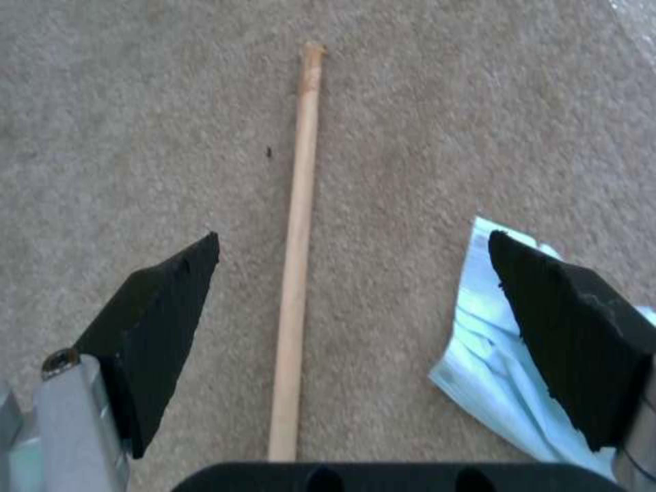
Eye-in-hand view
(1) In terms of depth, which comes first from the camera: pixel (x=132, y=37) or pixel (x=30, y=324)?
A) pixel (x=30, y=324)
B) pixel (x=132, y=37)
Solution: A)
(2) In terms of depth, which comes first from the camera: pixel (x=227, y=427) or pixel (x=111, y=193)?
A) pixel (x=111, y=193)
B) pixel (x=227, y=427)
Solution: B)
(3) In terms of depth, which comes first from the camera: pixel (x=471, y=138) or the wooden stick @ (x=295, y=266)?
A) pixel (x=471, y=138)
B) the wooden stick @ (x=295, y=266)
Solution: B)
(4) In terms of depth, which comes first from the camera: pixel (x=381, y=24) or pixel (x=238, y=425)?
A) pixel (x=381, y=24)
B) pixel (x=238, y=425)
Solution: B)
(5) What's the as-the-crow-flies distance from the wooden stick @ (x=295, y=266) to pixel (x=30, y=324)?
A) 168 millimeters
B) 81 millimeters
C) 39 millimeters
Solution: A)
(6) So how far is pixel (x=238, y=425) from pixel (x=132, y=37)?
A) 1313 millimeters
B) 420 millimeters
C) 238 millimeters
D) 743 millimeters
Solution: C)
(7) How much is the distance from pixel (x=471, y=138) to pixel (x=111, y=193)?
A) 128 millimeters
B) 252 millimeters
Solution: B)
